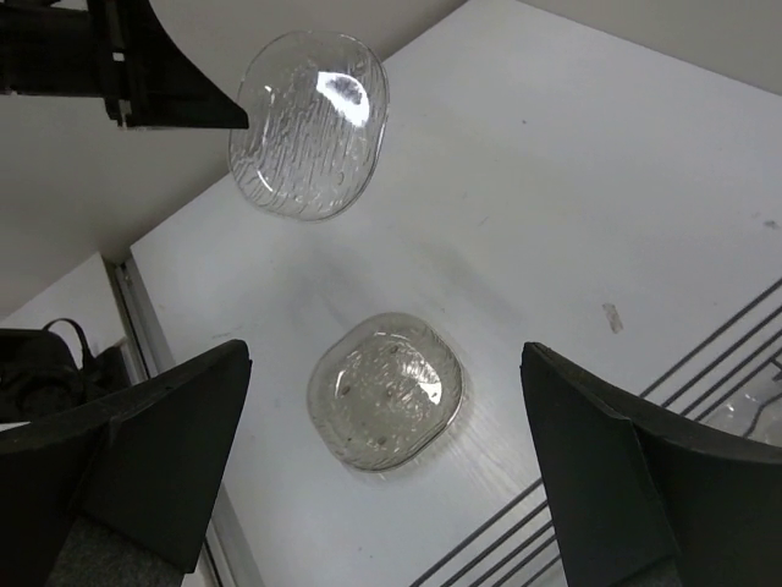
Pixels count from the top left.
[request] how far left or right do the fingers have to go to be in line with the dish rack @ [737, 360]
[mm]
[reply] 274 mm right.
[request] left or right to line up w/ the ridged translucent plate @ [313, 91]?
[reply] Left.
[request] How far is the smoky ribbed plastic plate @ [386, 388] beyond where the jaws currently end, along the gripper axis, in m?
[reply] About 0.144 m.
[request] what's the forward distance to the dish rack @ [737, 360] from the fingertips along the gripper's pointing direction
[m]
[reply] About 0.122 m.
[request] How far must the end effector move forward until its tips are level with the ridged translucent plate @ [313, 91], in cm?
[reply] About 28.2 cm.
